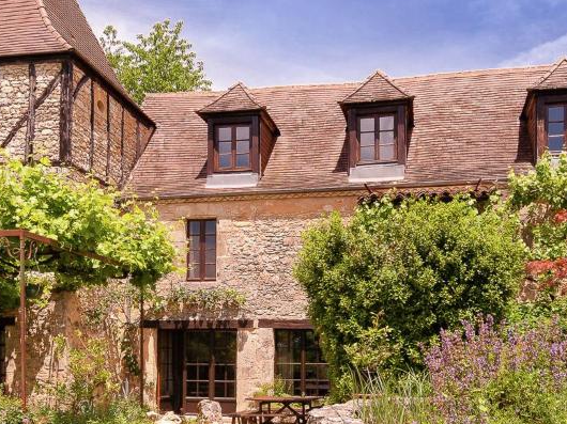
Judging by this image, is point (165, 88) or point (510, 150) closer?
point (510, 150)

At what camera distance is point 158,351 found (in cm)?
1195

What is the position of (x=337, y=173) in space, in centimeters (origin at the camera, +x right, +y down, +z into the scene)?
(108, -72, 1206)

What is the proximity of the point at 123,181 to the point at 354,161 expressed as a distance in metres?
5.06

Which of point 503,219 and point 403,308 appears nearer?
point 403,308

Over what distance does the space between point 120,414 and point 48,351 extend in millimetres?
2414

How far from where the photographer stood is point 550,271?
9.25m

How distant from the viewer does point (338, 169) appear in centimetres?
1217

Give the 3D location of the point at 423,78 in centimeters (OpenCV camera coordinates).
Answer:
(325, -304, 1438)

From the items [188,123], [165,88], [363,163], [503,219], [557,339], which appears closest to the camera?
[557,339]

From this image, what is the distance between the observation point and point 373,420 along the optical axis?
17.6 feet

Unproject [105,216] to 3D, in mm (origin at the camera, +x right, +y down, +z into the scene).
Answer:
(-2402, 82, 8208)

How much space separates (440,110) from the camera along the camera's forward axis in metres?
13.4

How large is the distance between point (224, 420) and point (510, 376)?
7.45m

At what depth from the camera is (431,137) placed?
12705 millimetres

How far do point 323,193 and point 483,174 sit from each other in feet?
9.84

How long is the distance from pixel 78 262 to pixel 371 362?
4.67 metres

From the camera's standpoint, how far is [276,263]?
1166cm

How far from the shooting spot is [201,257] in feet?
39.7

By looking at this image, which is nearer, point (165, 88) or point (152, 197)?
point (152, 197)

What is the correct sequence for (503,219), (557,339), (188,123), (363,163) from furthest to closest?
1. (188,123)
2. (363,163)
3. (503,219)
4. (557,339)

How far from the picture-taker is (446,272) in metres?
7.61

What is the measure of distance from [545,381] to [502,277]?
2900mm
